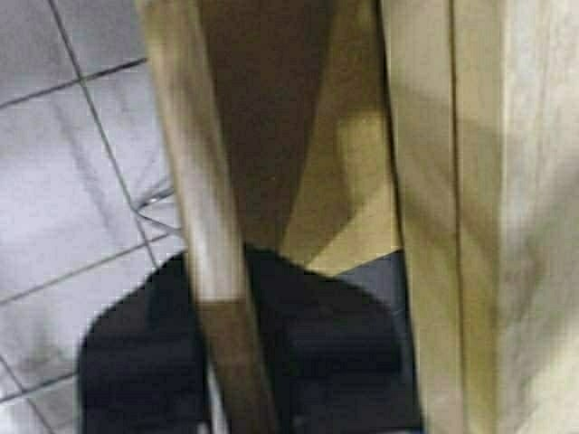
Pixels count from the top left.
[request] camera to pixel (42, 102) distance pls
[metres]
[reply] 0.82 metres
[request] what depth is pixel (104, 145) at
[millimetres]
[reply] 893 millimetres
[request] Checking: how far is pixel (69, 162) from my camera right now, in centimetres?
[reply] 86 centimetres
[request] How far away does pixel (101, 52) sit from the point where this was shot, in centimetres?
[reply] 83 centimetres
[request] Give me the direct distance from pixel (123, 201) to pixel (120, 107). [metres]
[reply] 0.15 metres
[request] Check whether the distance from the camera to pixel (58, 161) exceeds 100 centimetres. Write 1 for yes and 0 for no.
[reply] 0
